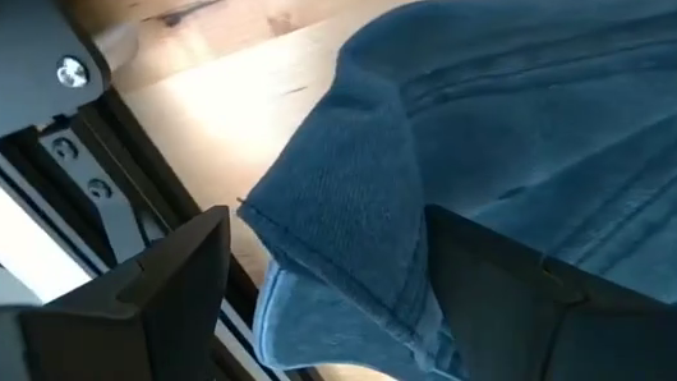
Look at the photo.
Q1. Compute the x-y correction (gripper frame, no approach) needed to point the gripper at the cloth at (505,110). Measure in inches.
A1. Right by 2.1in, up by 1.0in

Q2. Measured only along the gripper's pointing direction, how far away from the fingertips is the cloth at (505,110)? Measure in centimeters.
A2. Around 2.4cm

